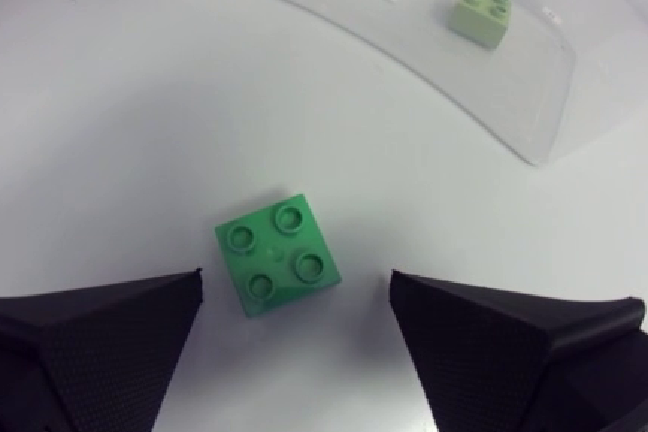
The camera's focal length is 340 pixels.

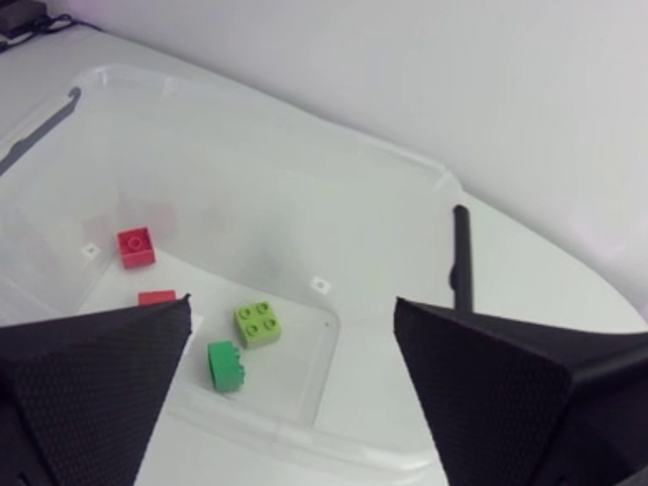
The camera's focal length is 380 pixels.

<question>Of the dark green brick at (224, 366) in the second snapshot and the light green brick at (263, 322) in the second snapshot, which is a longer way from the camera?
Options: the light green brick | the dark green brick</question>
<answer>the light green brick</answer>
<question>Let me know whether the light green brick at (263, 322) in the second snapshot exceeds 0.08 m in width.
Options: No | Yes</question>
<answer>No</answer>
